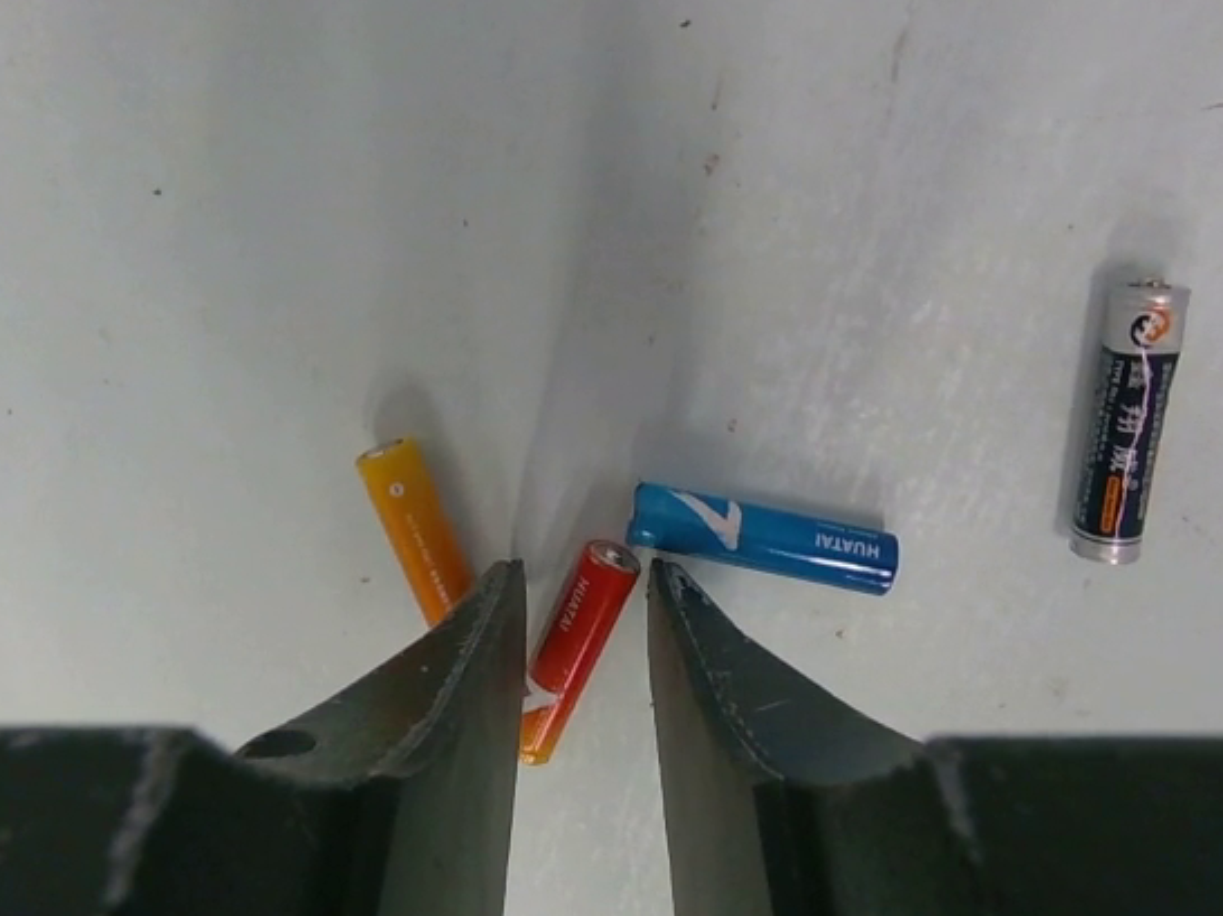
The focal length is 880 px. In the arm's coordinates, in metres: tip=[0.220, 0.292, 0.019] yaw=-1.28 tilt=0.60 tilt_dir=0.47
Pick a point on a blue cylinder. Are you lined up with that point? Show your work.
Blue cylinder: at (688, 522)
Spot straight below the gripper: (585, 581)
Error right in the picture: about 0.018 m
Error up in the picture: about 0.014 m
Picture right, in the arm's axes = (cos(yaw), sin(yaw)) = (cos(-1.28), sin(-1.28)) = (0.287, -0.958)
Picture up, in the arm's axes = (-sin(yaw), cos(yaw)) = (0.958, 0.287)
Move = error right * picture right + error up * picture up = 0.018 * (0.287, -0.958) + 0.014 * (0.958, 0.287) = (0.019, -0.013) m
New position = tip + move = (0.220, 0.292) + (0.019, -0.013) = (0.239, 0.279) m
Length of the move = sqrt(0.019^2 + (-0.013)^2) = 0.023 m
Lined up (within 0.02 m)? 0.023 >= 0.02, so no
